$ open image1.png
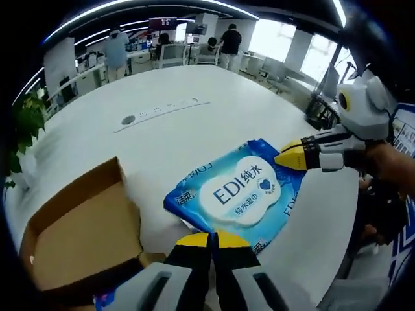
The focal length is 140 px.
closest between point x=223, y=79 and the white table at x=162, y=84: the white table at x=162, y=84
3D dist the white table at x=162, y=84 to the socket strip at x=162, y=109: 9.1 inches
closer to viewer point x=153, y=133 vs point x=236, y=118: point x=153, y=133
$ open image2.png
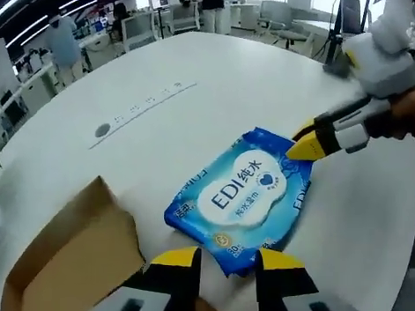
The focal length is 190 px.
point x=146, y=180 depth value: 10.4 inches
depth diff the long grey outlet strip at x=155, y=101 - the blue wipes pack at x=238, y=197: 8.4 inches
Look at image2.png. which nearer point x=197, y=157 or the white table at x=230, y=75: point x=197, y=157
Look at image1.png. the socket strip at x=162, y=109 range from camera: 13.3 inches
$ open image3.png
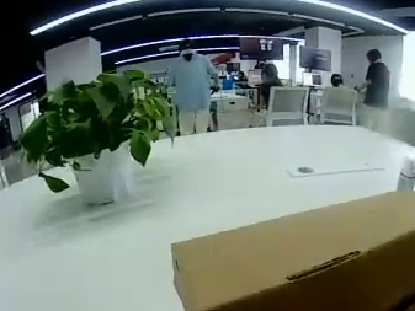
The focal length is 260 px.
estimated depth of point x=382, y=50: 181.0 inches
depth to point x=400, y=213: 5.7 inches
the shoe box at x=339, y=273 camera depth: 3.6 inches
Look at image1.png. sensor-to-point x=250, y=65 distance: 127.8 inches
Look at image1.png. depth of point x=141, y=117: 12.1 inches
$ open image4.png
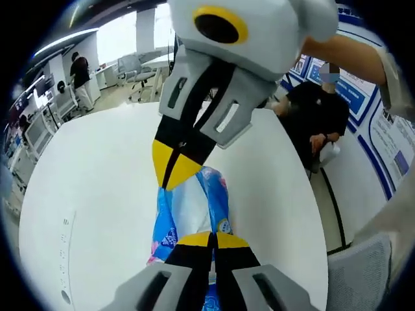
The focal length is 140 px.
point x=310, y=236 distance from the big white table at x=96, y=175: 19.6 inches
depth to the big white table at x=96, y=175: 9.5 inches
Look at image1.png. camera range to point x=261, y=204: 5.7 inches
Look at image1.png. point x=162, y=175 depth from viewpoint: 8.6 inches
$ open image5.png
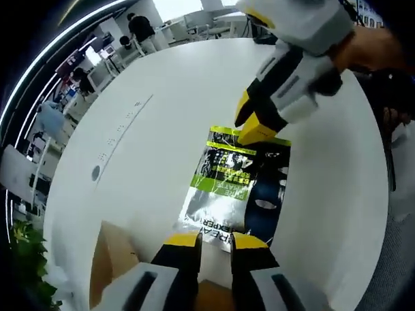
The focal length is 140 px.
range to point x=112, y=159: 10.8 inches
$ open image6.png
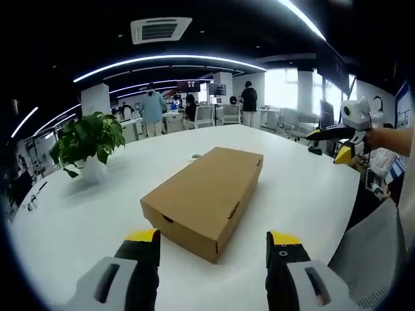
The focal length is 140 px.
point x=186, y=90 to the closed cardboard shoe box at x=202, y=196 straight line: 129.8 inches
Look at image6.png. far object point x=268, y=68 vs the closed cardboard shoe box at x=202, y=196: point x=268, y=68
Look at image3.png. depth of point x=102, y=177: 21.3 inches
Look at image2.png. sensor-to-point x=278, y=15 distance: 116.4 inches
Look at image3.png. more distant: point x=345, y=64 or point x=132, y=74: point x=345, y=64
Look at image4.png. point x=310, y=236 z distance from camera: 8.0 inches
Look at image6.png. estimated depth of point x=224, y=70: 191.4 inches
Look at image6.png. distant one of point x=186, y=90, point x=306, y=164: point x=186, y=90
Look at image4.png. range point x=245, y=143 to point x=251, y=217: 7.3 inches
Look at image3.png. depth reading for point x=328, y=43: 209.4 inches
